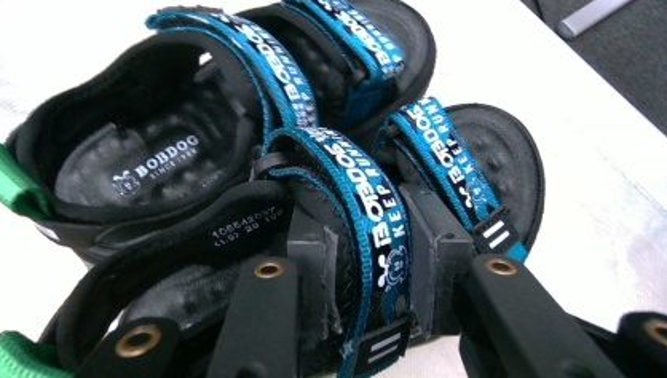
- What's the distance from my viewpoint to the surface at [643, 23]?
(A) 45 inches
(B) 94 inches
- (A) 45 inches
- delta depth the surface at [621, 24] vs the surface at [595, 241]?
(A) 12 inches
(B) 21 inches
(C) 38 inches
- (C) 38 inches
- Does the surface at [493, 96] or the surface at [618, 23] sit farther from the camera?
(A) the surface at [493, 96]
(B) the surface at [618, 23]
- (B) the surface at [618, 23]
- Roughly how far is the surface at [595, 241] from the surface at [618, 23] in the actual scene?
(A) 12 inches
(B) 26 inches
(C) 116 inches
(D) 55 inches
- (D) 55 inches
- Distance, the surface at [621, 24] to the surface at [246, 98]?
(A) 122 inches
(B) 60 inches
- (B) 60 inches
